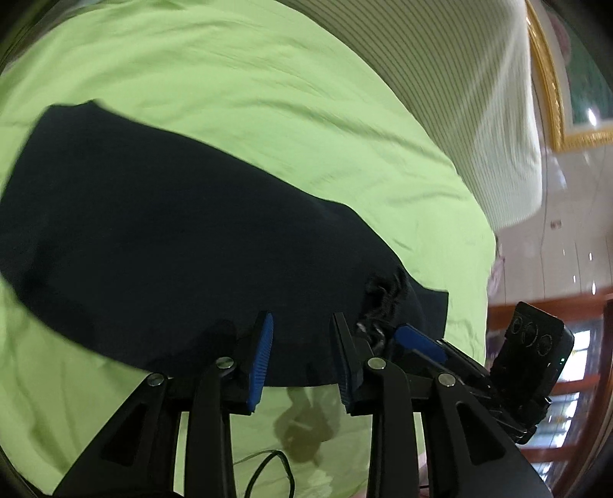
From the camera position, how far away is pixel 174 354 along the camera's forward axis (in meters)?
0.121

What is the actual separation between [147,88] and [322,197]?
19.0cm

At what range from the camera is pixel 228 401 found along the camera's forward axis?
0.063 m

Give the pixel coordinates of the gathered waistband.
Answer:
(383, 295)

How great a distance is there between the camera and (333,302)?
0.198 m

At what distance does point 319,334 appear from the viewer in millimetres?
187

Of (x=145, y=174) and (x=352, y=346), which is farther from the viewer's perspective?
(x=145, y=174)

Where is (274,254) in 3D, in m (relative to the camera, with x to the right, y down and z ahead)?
(-0.020, -0.001, 0.171)

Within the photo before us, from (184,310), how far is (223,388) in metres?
0.079

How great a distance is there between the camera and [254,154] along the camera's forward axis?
178 mm

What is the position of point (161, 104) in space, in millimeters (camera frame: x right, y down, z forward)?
(-111, -120, 133)

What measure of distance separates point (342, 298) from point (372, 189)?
134 millimetres

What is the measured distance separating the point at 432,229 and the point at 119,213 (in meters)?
0.375

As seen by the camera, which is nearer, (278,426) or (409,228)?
(278,426)

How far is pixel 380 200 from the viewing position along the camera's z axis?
26.3 cm

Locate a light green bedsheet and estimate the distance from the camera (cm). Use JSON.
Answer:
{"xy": [249, 95], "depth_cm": 17.6}

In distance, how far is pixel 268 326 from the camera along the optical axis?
0.353 ft

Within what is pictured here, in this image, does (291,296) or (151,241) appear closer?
(151,241)

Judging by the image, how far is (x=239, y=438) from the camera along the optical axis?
0.451 ft
